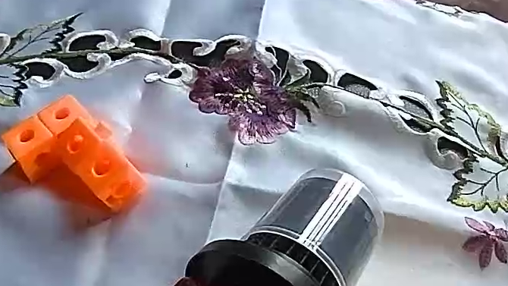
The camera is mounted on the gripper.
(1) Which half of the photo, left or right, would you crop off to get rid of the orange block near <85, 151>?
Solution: left
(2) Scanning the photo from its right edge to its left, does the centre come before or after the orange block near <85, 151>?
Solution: before
